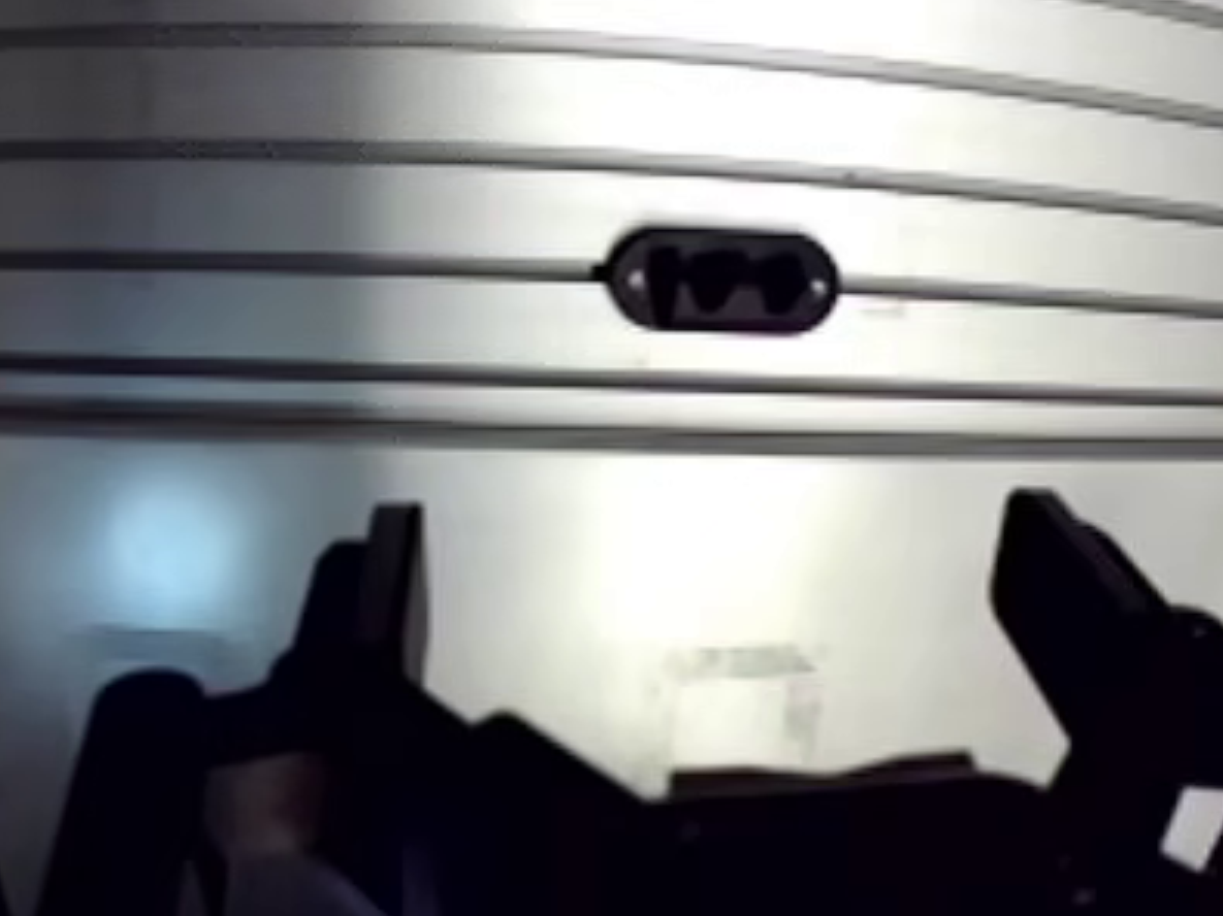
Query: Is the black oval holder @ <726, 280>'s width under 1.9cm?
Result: No.
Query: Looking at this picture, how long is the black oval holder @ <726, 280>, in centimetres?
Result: 10.8
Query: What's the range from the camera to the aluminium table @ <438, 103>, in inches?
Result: 19.2
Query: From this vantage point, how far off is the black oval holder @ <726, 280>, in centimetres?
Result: 50.2
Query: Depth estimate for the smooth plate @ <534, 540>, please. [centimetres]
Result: 55.6
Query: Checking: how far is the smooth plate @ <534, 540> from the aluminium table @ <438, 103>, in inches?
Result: 8.1
